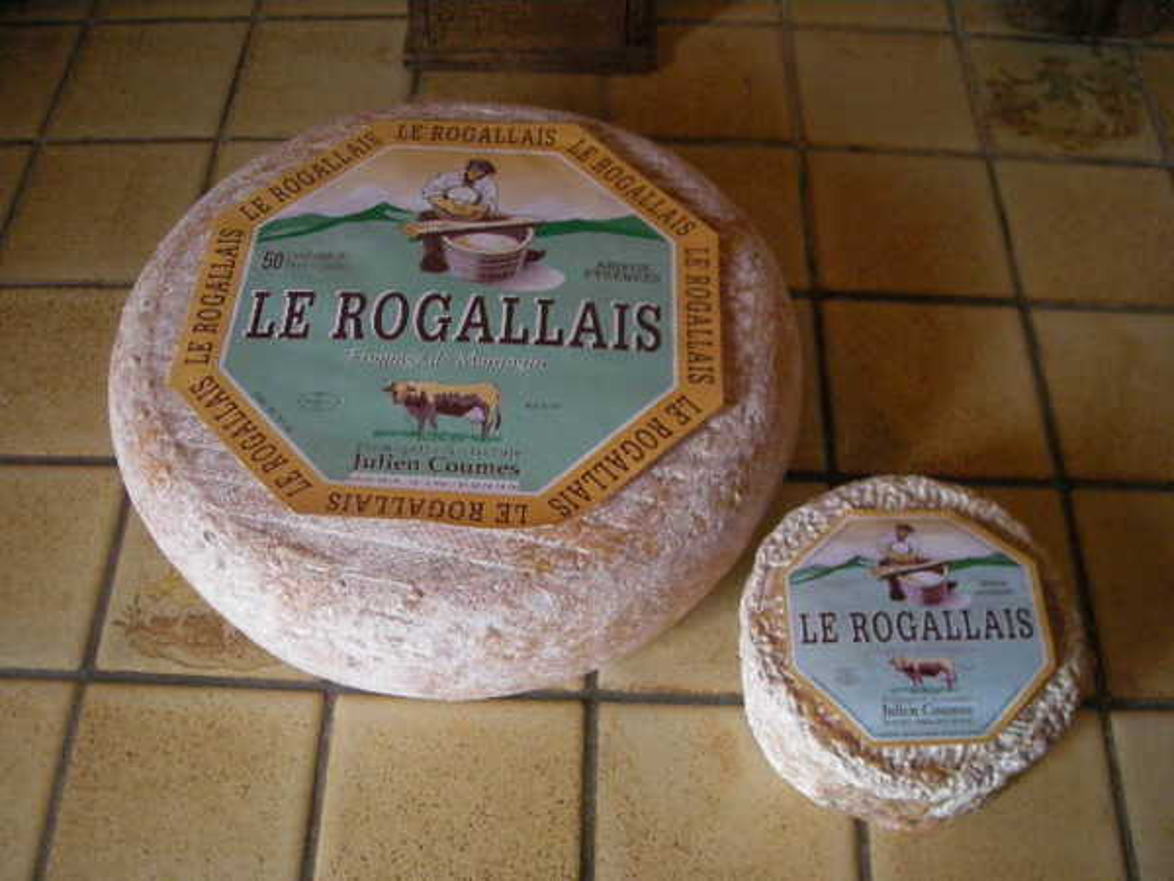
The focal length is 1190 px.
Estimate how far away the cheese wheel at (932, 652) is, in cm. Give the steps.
Edges: (905, 476), (905, 829)
True span ≈ 14.3 cm
Span in the image = 829 - 476 = 353 px
Distance from the camera = focal length · true span / span in the image = 1190 · 14.3 / 353 = 48.2 cm
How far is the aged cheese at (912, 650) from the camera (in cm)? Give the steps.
Edges: (912, 475), (912, 827)
True span ≈ 14.3 cm
Span in the image = 827 - 475 = 352 px
Distance from the camera = focal length · true span / span in the image = 1190 · 14.3 / 352 = 48.3 cm
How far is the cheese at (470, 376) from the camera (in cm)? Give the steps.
Edges: (108, 401), (801, 401)
True span ≈ 30.3 cm
Span in the image = 801 - 108 = 693 px
Distance from the camera = focal length · true span / span in the image = 1190 · 30.3 / 693 = 52.0 cm
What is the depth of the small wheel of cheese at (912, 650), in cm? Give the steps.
Edges: (912, 475), (912, 827)
True span ≈ 14.3 cm
Span in the image = 827 - 475 = 352 px
Distance from the camera = focal length · true span / span in the image = 1190 · 14.3 / 352 = 48.3 cm
